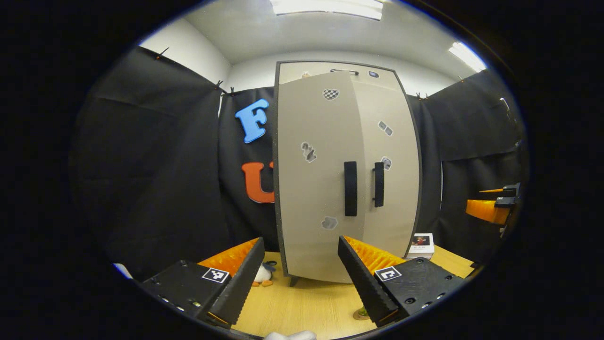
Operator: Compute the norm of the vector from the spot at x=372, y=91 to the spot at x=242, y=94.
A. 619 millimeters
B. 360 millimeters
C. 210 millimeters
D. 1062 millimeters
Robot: D
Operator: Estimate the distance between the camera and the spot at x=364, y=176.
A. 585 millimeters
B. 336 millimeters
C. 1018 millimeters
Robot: B
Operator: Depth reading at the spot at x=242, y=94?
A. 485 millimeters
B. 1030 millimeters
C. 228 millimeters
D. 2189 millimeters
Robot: B
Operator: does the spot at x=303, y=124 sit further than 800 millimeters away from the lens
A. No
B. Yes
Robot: A
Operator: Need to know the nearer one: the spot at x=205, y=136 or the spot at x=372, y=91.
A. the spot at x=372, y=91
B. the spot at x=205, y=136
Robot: A
